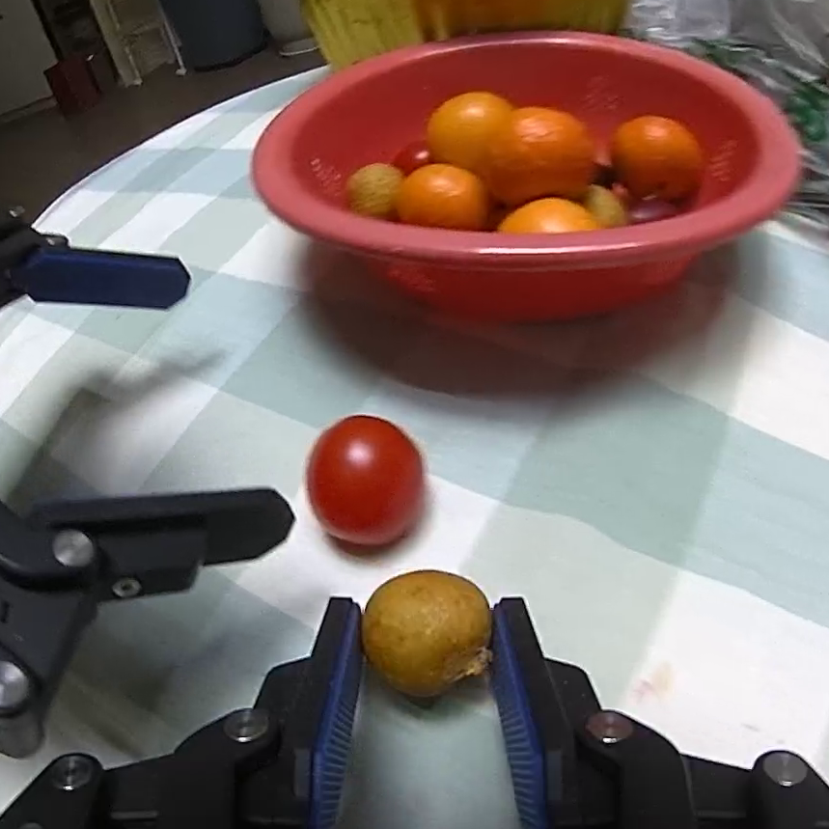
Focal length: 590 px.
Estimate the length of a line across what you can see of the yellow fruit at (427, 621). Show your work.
Actual size ≈ 2.7 cm
Edge pixels: (427, 569), (427, 699)
Size in pixels = 699 − 569 = 130 px
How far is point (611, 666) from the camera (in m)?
0.13
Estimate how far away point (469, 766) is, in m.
0.12
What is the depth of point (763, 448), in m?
0.15
